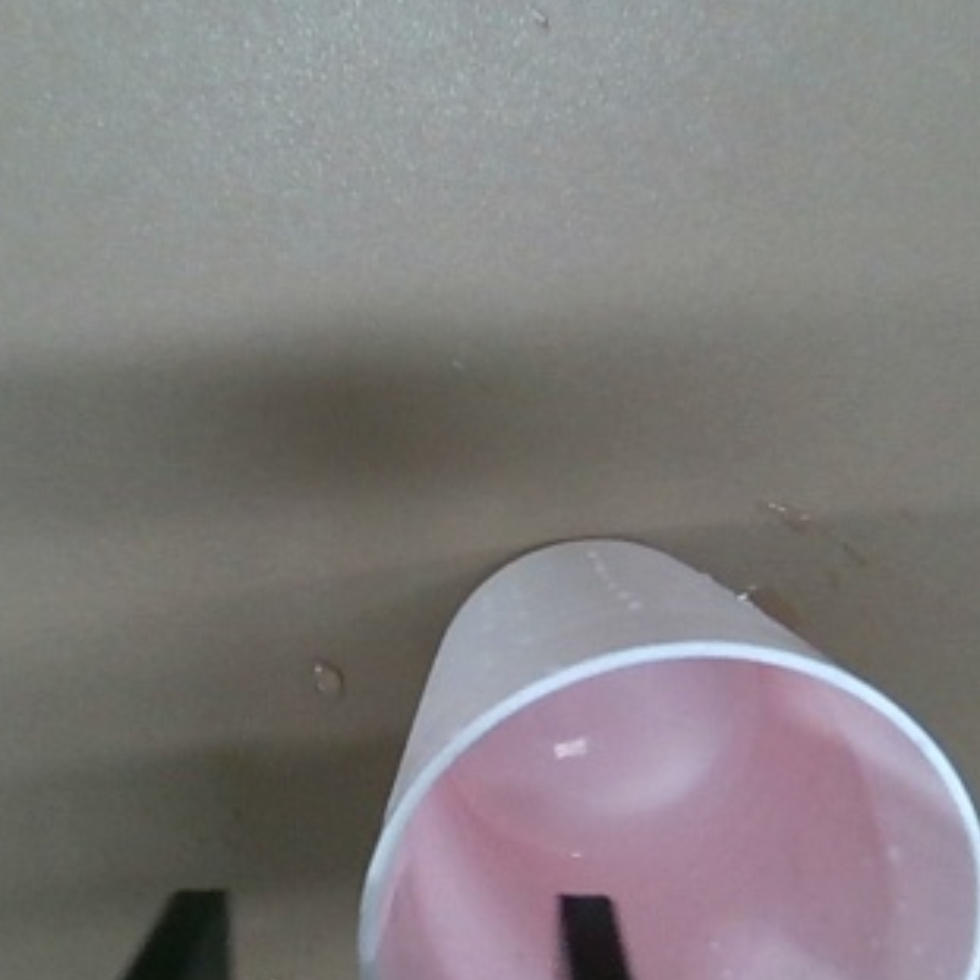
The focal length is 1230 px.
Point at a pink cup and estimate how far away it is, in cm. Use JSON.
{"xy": [628, 738], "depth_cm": 22.0}
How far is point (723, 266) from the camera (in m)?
0.207
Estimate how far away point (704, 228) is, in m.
0.205
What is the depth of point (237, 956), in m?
0.232
